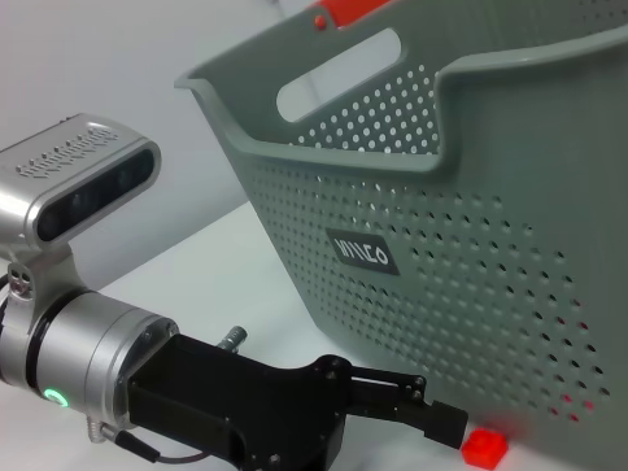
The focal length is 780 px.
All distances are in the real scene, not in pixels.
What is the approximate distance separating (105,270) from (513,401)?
615mm

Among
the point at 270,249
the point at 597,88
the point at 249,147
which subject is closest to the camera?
the point at 597,88

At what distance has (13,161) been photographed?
34.5 centimetres

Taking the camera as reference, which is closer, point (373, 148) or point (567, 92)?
point (567, 92)

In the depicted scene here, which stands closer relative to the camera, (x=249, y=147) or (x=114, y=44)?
(x=249, y=147)

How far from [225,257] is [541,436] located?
0.443 m

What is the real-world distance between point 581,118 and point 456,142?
0.165 ft

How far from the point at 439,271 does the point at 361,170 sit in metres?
0.054

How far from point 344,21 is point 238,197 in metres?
0.397

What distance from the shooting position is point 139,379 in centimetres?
35.2

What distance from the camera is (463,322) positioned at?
33.9 cm

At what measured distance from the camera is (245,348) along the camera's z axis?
22.31 inches

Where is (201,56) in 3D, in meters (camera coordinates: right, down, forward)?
(-0.120, -0.192, 0.859)

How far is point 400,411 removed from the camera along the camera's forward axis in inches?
14.60

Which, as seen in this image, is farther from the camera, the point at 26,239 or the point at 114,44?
the point at 114,44

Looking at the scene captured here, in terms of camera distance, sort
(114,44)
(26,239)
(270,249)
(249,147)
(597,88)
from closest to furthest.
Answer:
(597,88) < (26,239) < (249,147) < (270,249) < (114,44)

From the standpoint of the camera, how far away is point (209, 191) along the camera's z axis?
0.898 metres

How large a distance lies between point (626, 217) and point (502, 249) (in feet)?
0.187

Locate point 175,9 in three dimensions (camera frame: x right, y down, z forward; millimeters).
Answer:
(-143, -235, 838)

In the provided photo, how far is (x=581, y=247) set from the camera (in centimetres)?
25.8

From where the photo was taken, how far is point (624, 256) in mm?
248

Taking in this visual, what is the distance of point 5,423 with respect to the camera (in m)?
0.625

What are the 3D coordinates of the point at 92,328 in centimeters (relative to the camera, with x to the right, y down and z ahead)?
(-10.0, 4.2, 36.0)
